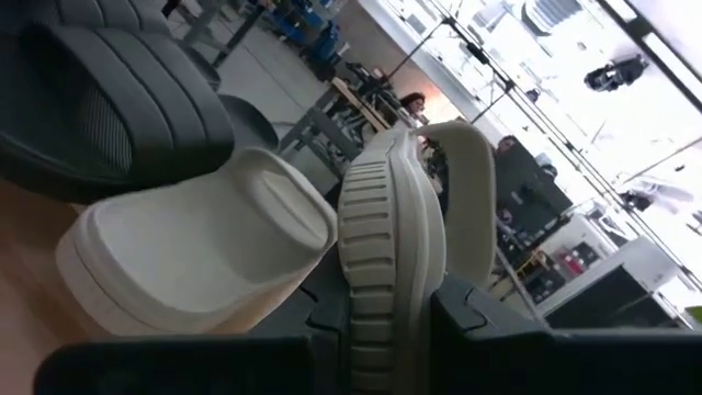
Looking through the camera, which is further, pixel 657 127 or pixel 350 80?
pixel 657 127

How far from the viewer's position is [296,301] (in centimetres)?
7.0

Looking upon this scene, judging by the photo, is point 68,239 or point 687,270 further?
point 687,270

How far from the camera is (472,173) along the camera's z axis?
17.1 cm

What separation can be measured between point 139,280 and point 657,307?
18.194 feet

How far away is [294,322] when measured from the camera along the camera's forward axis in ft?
0.202

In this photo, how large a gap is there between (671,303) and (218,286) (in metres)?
5.350

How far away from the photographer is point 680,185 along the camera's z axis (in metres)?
3.662

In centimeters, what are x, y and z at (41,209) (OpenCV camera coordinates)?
(-19.5, 0.9, 22.4)

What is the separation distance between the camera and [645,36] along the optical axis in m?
2.098

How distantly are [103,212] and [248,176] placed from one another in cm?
10.4

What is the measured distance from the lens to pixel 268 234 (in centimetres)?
25.0

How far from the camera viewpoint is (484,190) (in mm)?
169

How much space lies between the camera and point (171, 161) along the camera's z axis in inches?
8.26

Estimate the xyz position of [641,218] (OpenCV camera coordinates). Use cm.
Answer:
(318.4, 26.7, 385.3)

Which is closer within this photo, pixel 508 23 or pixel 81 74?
pixel 81 74

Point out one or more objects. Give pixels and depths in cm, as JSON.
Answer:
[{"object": "light slide", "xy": [391, 237], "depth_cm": 8.3}]

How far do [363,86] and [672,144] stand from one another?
3.179 meters
